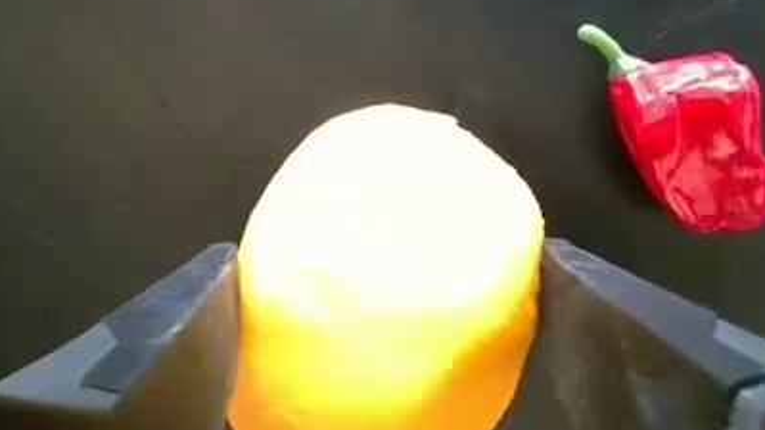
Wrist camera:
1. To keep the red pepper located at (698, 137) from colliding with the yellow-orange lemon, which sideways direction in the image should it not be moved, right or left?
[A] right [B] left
B
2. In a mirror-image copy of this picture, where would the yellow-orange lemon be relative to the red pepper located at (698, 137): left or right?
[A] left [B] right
B
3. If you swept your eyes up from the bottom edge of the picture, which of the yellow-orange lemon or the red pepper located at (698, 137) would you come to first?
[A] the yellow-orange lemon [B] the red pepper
A
